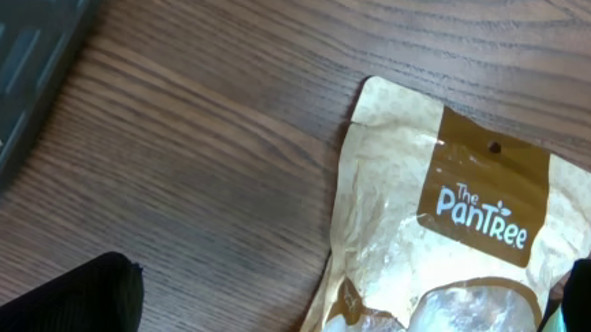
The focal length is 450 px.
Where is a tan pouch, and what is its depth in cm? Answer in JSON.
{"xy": [468, 212], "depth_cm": 21.6}
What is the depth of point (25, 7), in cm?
15.1
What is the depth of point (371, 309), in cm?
20.9
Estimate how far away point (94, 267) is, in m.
0.08
